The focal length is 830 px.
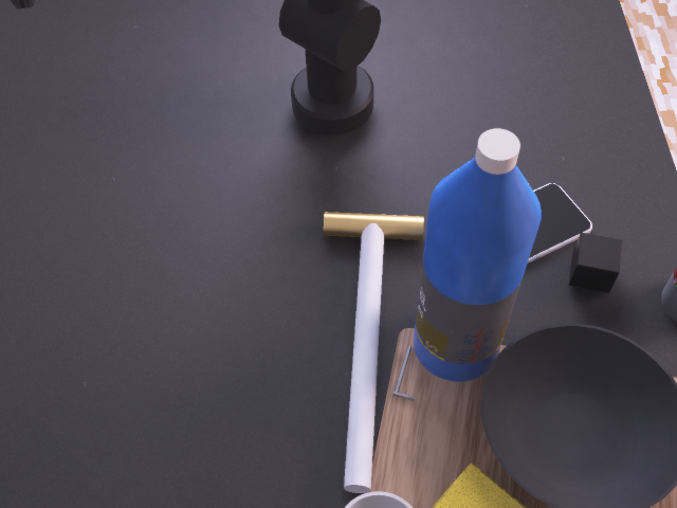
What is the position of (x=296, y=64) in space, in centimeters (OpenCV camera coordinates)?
(-5.5, -25.1, 109.0)

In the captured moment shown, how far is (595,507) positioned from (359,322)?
27.9cm

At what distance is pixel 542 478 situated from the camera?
0.770 meters

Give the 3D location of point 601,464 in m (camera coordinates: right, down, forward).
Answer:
(0.246, 0.196, 0.784)

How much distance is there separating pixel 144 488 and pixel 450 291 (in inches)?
13.70

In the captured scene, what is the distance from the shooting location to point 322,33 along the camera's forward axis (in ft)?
2.943

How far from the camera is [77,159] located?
39.69 inches

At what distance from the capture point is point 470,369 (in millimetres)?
815

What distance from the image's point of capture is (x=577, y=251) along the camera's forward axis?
34.81 inches

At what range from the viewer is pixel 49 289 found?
906 millimetres

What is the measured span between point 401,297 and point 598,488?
269 millimetres

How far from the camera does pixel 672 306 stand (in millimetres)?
864

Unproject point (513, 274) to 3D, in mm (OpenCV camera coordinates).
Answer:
(143, 17, 681)

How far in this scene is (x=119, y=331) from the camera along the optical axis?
875 millimetres

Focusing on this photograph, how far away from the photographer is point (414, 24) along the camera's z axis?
3.692 ft

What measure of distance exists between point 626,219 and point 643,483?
1.021 feet

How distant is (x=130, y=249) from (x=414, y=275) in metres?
0.321
